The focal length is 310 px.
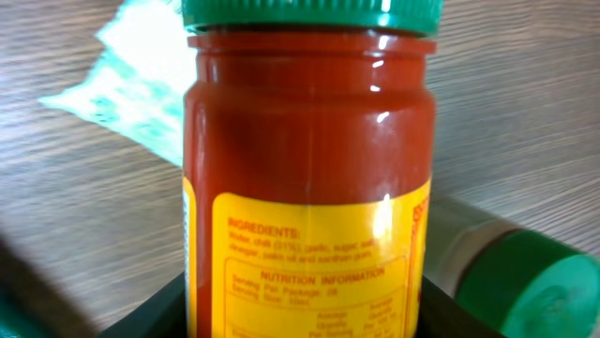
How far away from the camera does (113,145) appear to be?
13.3 cm

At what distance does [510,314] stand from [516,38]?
16.7 centimetres

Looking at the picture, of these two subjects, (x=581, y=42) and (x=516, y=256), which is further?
(x=581, y=42)

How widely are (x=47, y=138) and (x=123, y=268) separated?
0.067m

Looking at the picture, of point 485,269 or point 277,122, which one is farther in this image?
point 485,269

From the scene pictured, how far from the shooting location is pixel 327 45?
4.9cm

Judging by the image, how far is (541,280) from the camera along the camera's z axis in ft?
0.411

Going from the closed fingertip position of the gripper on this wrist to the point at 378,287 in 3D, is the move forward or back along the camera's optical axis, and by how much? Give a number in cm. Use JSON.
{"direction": "back", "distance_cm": 3.8}

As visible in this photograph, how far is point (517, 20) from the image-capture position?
19.0 cm

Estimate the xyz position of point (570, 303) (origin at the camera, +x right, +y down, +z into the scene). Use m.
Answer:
(0.121, 0.060, 0.136)

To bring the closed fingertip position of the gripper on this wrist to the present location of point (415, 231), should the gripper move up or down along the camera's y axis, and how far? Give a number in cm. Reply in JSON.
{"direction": "up", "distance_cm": 2.1}

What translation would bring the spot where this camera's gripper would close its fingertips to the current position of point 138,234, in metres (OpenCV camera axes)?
(-0.077, -0.003, 0.050)

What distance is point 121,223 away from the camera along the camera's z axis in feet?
0.464

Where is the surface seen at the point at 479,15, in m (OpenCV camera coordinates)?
(0.107, -0.092, 0.180)

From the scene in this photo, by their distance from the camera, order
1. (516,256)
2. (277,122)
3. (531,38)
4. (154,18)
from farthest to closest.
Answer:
(531,38) > (516,256) > (154,18) > (277,122)

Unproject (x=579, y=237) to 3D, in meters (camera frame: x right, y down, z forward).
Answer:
(0.250, 0.060, 0.269)

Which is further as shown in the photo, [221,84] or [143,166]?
[143,166]

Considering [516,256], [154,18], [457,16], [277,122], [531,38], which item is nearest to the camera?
[277,122]

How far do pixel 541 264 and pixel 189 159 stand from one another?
14.7 centimetres

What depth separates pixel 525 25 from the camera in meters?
0.193

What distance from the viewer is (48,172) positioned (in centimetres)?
12.7

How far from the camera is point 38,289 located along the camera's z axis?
0.446ft

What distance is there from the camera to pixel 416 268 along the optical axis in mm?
64

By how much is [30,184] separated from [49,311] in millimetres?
61

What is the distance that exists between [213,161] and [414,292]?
50 millimetres

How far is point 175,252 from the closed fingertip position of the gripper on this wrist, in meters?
0.085
